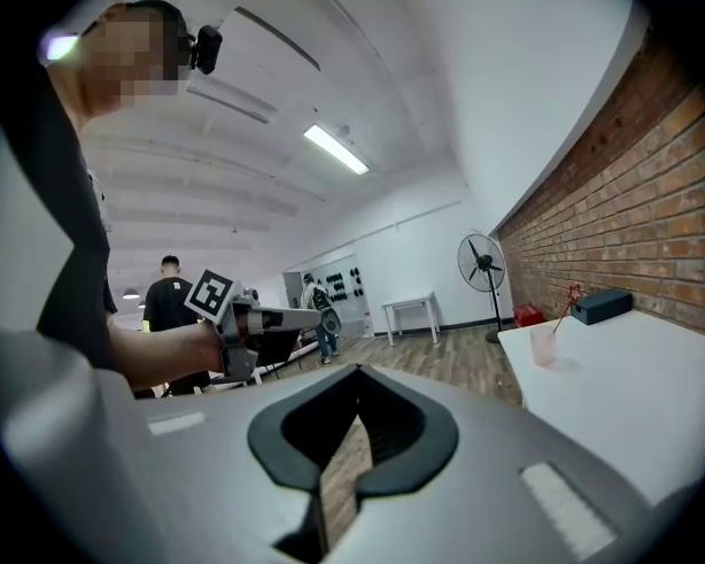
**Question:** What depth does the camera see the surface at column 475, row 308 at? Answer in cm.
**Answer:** Approx. 246.2 centimeters

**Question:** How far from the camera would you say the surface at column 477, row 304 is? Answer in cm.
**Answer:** Approx. 244.8 centimeters

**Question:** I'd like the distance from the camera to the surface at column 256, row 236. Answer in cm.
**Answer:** Approx. 522.1 centimeters

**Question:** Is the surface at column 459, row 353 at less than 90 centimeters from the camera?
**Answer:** No

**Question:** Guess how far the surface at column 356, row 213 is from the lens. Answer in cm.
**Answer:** Approx. 352.7 centimeters

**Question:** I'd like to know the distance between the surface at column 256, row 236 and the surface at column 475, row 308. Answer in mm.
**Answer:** Approx. 6179 millimeters

